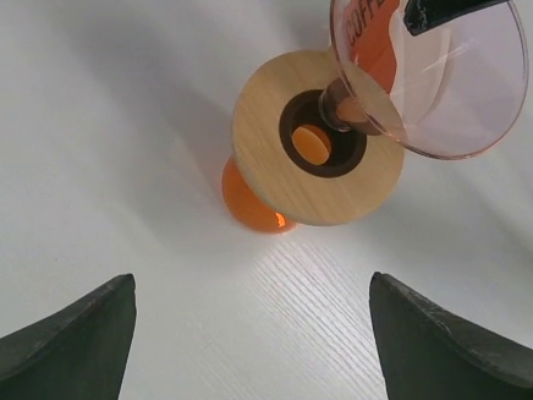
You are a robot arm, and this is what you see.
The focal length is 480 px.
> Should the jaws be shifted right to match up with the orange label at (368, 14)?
Yep
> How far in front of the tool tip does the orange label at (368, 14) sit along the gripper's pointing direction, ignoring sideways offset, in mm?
Roughly 192 millimetres
